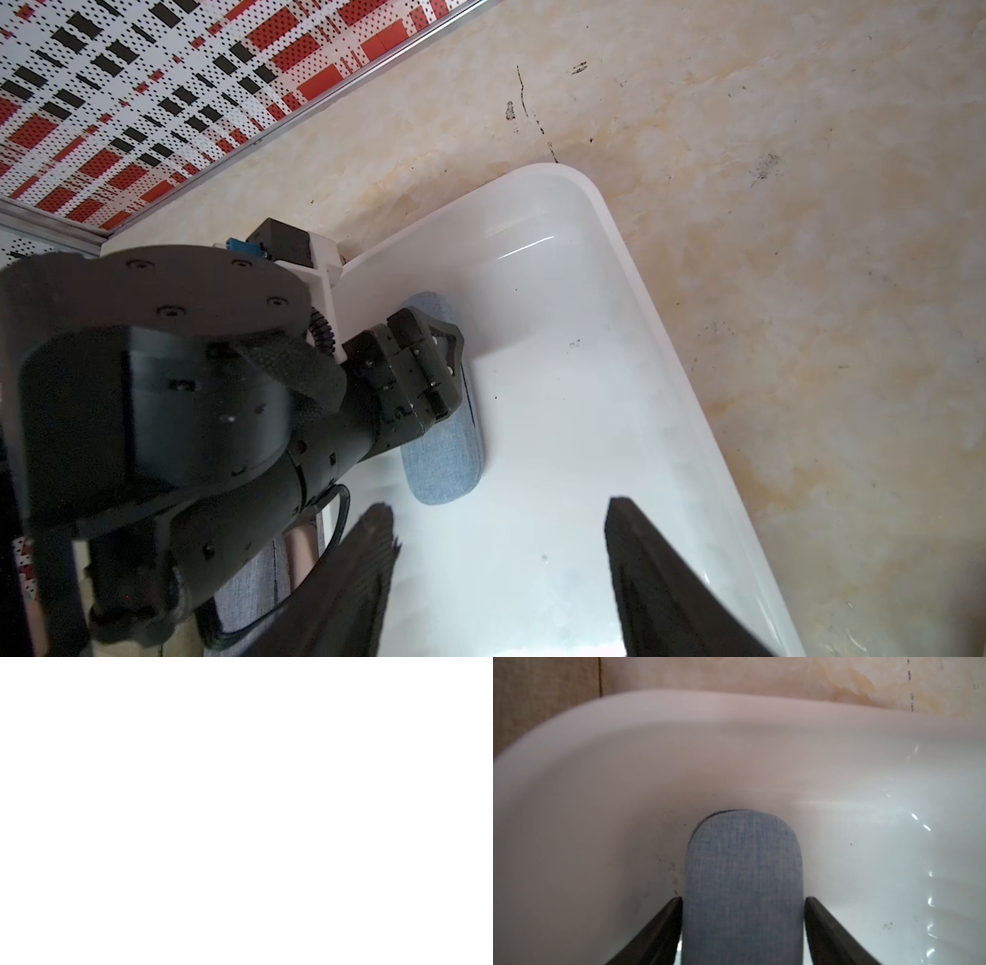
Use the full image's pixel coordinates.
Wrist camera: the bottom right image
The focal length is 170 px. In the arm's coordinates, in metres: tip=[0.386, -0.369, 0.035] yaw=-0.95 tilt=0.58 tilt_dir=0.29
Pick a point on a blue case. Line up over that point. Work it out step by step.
Blue case: at (743, 870)
Spot straight below the gripper: (740, 907)
Gap right in the picture ~ -0.001 m
Gap up in the picture ~ 0.022 m
Picture right, in the arm's axes = (cos(yaw), sin(yaw)) = (cos(-0.95), sin(-0.95)) = (0.582, -0.813)
Picture up, in the arm's axes = (-sin(yaw), cos(yaw)) = (0.813, 0.582)
Move = gap right * picture right + gap up * picture up = -0.001 * (0.582, -0.813) + 0.022 * (0.813, 0.582) = (0.017, 0.014) m
Goal = tip + move = (0.386, -0.369) + (0.017, 0.014) = (0.403, -0.355) m
Distance to move = sqrt(0.017**2 + 0.014**2) = 0.022 m
Lined up to begin with (within 0.02 m)? 0.022 >= 0.02, so no
